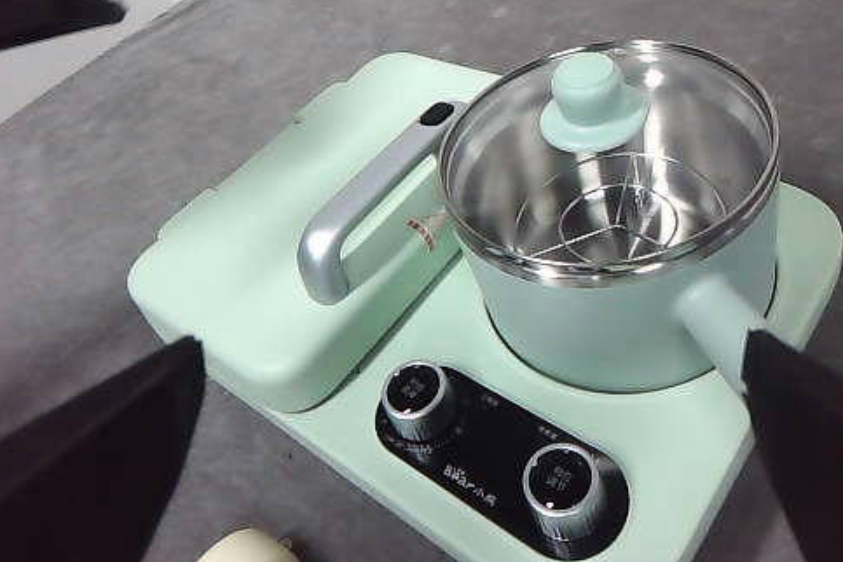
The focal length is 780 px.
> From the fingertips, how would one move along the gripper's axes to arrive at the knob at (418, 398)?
Left: 1.1 inches, down: 6.5 inches, forward: 8.1 inches.
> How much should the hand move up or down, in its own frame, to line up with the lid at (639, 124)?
Down: 1.3 inches.
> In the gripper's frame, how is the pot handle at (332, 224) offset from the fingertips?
Left: 2.9 inches, down: 3.9 inches, forward: 10.3 inches.
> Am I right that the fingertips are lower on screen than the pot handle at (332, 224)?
Yes.
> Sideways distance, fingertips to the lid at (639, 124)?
Right: 2.9 inches.
